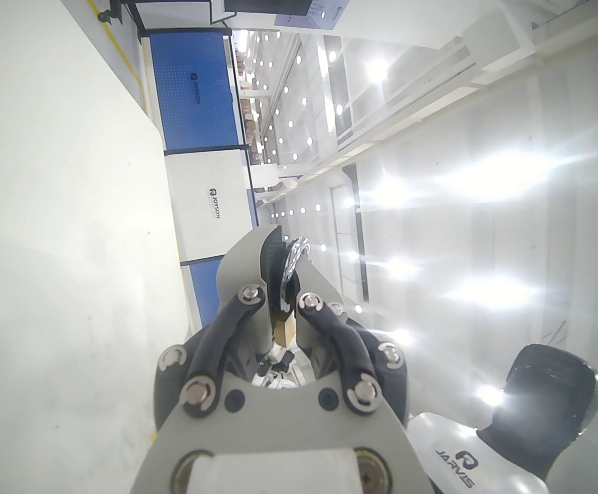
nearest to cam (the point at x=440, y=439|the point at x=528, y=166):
the point at x=440, y=439
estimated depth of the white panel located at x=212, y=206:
3.07 metres
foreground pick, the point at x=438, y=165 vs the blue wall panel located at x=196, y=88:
the blue wall panel located at x=196, y=88
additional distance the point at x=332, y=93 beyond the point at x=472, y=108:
1.72 metres
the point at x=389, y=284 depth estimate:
4.81 metres
